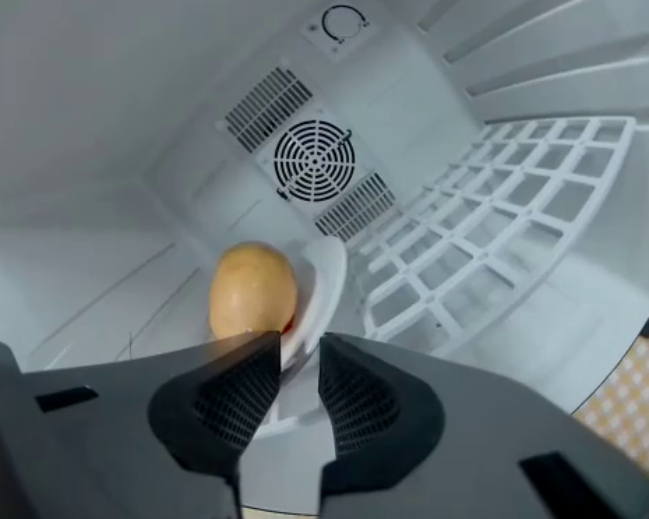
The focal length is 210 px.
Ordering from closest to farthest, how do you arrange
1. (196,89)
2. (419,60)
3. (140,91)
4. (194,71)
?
(140,91)
(194,71)
(196,89)
(419,60)

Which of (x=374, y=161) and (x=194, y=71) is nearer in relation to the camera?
(x=194, y=71)

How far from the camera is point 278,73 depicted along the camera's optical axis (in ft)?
0.525

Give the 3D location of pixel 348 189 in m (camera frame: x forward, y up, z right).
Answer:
(0.217, 0.075, 0.026)

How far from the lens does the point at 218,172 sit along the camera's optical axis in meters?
0.200

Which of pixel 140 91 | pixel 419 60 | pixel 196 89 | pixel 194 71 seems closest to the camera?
pixel 140 91

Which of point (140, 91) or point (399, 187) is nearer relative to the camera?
point (140, 91)

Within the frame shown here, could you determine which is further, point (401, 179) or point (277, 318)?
point (401, 179)

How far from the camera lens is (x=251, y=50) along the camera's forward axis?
0.453ft

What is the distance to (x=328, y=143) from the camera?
0.629 feet

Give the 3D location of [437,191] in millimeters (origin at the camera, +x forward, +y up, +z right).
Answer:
(181, 60, 107)

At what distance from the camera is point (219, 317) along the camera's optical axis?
0.125m

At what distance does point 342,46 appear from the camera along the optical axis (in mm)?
152

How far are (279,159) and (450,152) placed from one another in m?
0.191

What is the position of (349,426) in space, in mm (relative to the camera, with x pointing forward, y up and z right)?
(86, -76, 13)

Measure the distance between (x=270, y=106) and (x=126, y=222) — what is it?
0.191m

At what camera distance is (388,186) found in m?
0.221

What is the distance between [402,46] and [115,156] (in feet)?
1.011

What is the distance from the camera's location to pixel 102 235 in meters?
0.125

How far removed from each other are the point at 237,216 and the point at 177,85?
148 millimetres

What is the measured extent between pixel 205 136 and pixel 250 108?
58 mm

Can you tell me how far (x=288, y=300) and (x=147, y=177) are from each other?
0.233 meters

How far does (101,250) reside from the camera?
120mm
